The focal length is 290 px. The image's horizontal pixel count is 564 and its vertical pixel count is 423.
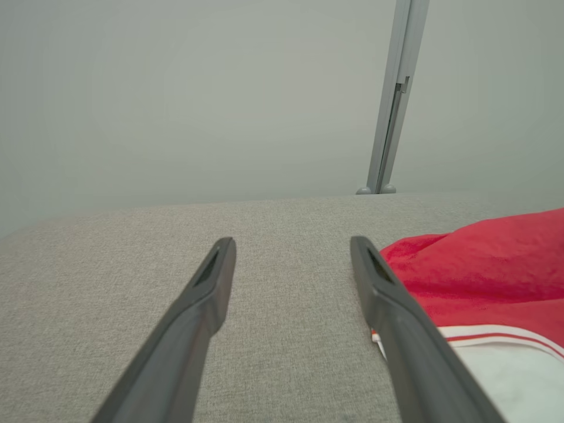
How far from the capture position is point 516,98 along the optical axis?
0.656 m

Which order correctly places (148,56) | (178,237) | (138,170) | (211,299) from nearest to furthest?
(211,299) < (178,237) < (148,56) < (138,170)

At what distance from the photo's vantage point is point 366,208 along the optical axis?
391 millimetres

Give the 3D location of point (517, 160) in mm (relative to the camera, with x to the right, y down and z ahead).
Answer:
(643, -141, 737)

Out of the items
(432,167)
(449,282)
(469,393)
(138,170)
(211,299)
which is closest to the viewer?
(469,393)

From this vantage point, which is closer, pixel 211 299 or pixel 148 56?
pixel 211 299

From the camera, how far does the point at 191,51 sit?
1.880ft

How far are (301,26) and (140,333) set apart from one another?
23.05 inches

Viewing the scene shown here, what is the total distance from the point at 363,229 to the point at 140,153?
54.3cm

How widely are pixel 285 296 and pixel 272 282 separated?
21 millimetres

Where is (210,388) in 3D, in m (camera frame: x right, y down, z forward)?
(-0.046, 0.115, 0.182)

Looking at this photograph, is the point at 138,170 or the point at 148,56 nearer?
the point at 148,56

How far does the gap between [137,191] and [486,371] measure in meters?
0.727

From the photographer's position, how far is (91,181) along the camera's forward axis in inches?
26.79

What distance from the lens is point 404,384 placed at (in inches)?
2.37

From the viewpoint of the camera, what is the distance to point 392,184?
0.754 meters

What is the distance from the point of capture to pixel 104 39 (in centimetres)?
55.2

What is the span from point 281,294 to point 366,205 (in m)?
0.211

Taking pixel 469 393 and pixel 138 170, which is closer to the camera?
pixel 469 393

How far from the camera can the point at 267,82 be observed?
1.995 ft

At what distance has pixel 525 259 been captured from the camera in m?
0.212

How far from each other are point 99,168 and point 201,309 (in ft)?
2.352

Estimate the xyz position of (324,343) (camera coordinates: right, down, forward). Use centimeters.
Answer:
(3.1, 9.8, 20.6)
